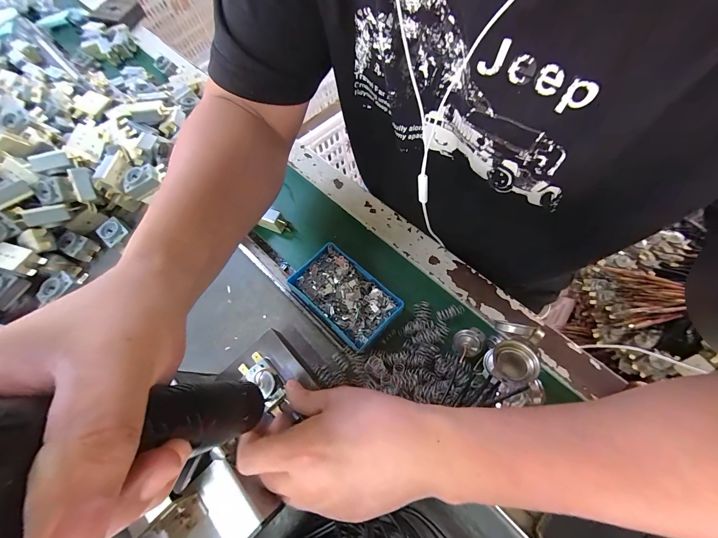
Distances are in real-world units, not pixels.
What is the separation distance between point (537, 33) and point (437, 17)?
0.064 meters

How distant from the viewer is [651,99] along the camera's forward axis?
15.5 cm

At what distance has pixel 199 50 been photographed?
46.04 inches

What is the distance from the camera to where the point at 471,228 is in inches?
13.38

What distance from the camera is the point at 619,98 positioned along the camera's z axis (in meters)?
0.164

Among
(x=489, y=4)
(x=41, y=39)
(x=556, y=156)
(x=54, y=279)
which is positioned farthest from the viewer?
(x=41, y=39)

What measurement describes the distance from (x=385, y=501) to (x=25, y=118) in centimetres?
56.8

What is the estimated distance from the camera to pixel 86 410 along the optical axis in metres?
0.088

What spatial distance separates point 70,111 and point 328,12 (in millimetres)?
426

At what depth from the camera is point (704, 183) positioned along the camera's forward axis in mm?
155

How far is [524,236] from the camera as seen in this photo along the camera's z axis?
0.300m

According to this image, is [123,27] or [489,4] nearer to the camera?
[489,4]

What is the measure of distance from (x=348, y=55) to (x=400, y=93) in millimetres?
60

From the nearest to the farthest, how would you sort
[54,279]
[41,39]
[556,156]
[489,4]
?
[489,4] → [556,156] → [54,279] → [41,39]

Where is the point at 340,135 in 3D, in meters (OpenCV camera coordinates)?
(-0.042, -0.303, 0.696)

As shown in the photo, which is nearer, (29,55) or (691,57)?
(691,57)

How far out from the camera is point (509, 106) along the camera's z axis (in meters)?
0.205

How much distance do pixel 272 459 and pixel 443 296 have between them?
0.227 metres

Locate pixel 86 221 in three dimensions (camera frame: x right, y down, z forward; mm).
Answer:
(-334, -58, 377)

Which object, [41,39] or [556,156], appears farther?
[41,39]

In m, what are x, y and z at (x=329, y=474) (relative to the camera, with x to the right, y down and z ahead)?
(-0.018, 0.125, 0.187)

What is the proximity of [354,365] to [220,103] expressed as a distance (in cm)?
26.2

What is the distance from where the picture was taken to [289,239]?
393 millimetres
